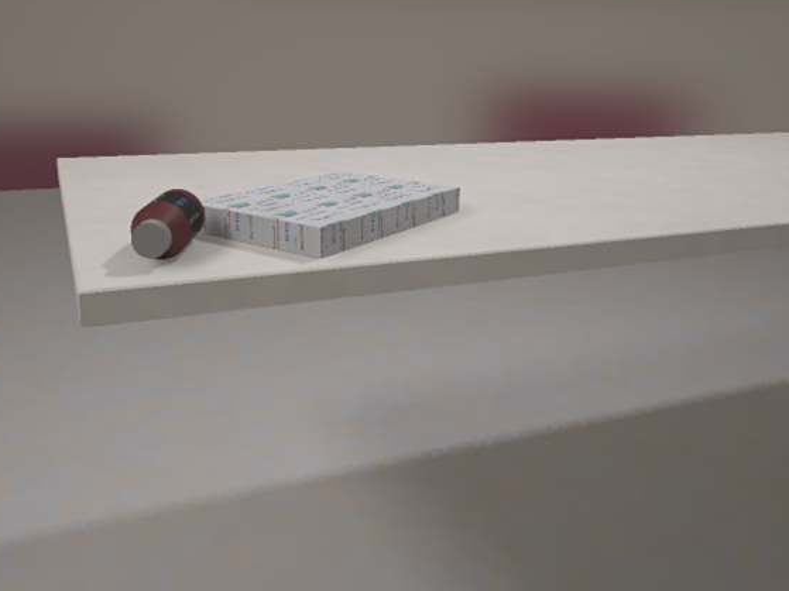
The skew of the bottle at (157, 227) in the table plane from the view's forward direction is 3 deg.
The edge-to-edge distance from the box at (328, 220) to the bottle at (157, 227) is 0.6 inches.
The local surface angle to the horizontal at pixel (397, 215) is 90 deg.
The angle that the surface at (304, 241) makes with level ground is 90 deg.
